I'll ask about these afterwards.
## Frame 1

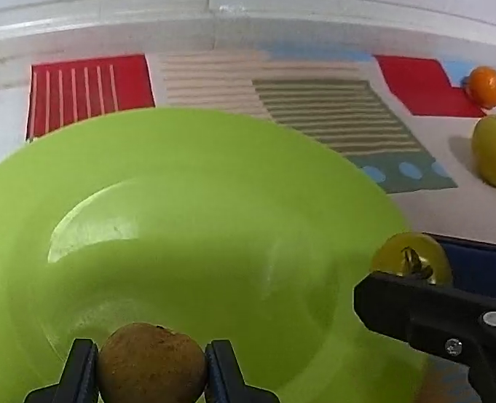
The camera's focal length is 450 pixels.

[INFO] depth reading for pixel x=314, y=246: 8.4 inches.
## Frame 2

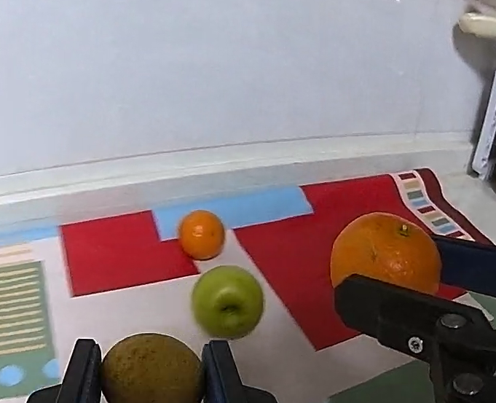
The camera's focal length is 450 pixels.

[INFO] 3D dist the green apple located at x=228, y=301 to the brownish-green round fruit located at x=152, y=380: 7.3 inches.
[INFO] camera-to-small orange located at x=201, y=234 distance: 14.1 inches.
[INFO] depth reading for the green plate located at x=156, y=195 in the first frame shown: 8.9 inches.
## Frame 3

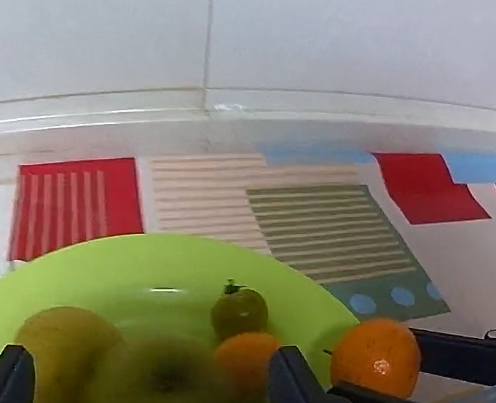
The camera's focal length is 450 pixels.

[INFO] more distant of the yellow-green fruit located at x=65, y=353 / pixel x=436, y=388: Pixel x=436, y=388.
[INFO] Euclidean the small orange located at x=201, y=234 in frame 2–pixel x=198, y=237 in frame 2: 0.1 inches.
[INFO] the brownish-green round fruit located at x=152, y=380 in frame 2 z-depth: 3.9 inches.
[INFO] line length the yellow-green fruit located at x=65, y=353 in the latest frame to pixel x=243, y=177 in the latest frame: 8.4 inches.
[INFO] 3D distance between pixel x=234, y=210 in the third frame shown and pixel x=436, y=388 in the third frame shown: 7.0 inches.
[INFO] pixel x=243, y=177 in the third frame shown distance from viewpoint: 13.4 inches.
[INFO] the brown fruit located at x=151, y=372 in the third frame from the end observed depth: 3.9 inches.
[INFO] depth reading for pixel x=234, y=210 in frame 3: 12.3 inches.
